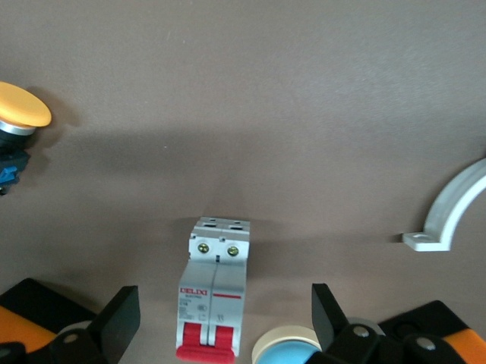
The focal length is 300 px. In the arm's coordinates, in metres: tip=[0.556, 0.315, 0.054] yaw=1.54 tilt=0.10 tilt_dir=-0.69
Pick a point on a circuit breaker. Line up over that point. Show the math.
Circuit breaker: at (214, 292)
Going straight down, the gripper lands at: (225, 289)
Gap right in the image: about -0.006 m
Gap up in the image: about 0.002 m
Image right, in the arm's axes = (cos(yaw), sin(yaw)) = (cos(1.54), sin(1.54)) = (0.031, 1.000)
Image up, in the arm's axes = (-sin(yaw), cos(yaw)) = (-1.000, 0.031)
Move = gap right * image right + gap up * image up = -0.006 * (0.031, 1.000) + 0.002 * (-1.000, 0.031) = (-0.002, -0.006) m
New position = tip + move = (0.556, 0.315) + (-0.002, -0.006) = (0.554, 0.309) m
Distance to move = sqrt((-0.002)^2 + (-0.006)^2) = 0.006 m
Lined up to begin with (within 0.02 m)? 0.006 < 0.02, so yes
